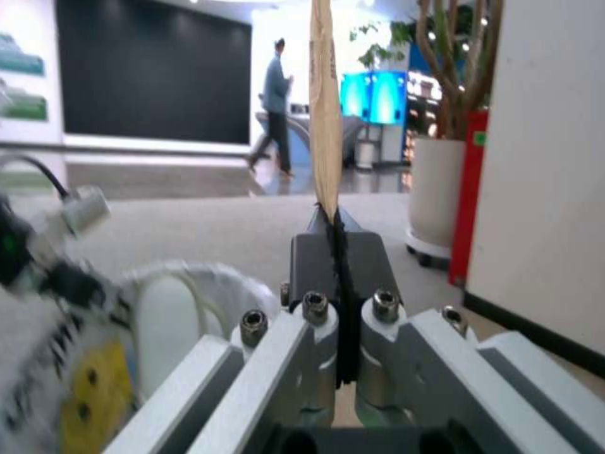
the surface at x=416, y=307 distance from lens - 126.8 centimeters
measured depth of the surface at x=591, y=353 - 93.7 centimeters
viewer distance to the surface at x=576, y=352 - 96.7 centimeters
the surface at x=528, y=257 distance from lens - 107.7 centimeters
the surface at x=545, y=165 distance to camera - 103.3 centimeters
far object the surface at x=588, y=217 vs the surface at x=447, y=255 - the surface at x=447, y=255
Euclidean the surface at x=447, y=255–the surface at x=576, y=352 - 72.5 centimeters
